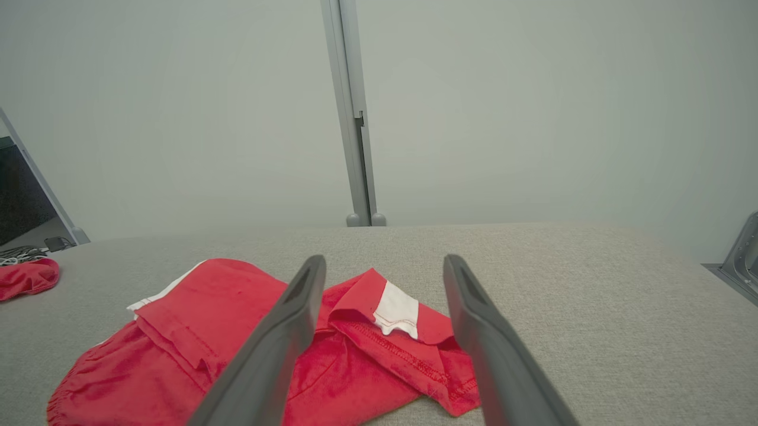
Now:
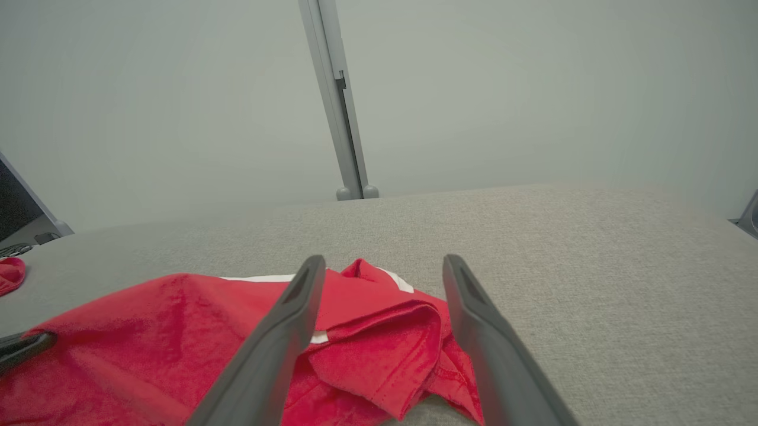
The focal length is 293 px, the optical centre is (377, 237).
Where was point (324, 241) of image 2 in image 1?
[343, 262]
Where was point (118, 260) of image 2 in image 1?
[151, 268]
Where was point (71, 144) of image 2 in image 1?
[100, 157]
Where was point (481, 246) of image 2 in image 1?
[482, 275]
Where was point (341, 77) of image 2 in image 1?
[360, 116]
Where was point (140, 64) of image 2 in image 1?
[178, 91]
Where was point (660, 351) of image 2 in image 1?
[630, 369]
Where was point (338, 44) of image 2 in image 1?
[360, 88]
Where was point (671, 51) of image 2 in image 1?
[656, 111]
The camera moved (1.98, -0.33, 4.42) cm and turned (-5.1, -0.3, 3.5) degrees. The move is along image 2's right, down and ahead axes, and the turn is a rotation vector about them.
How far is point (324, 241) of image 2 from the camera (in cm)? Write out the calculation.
In image 1: (343, 262)
Lens distortion: small
Corrected for the turn = (343, 262) rotated by (5.1, 0.3, -3.5) degrees = (345, 238)
Disparity in x = 345 - 324 = 21 px
Pixels from centre = 345 - 377 = -32 px
Depth = (focal length * move right - pixels from centre * move ahead) / disparity = (293 * 1.98 - (-32) * 4.42) / 21 = (580.14 - (-141.44)) / 21 = 721.58 / 21 = 34.4 cm
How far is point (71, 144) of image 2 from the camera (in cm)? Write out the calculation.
In image 1: (100, 157)
Lens distortion: too large to triangulate
Depth by eye ~ 75.7 cm
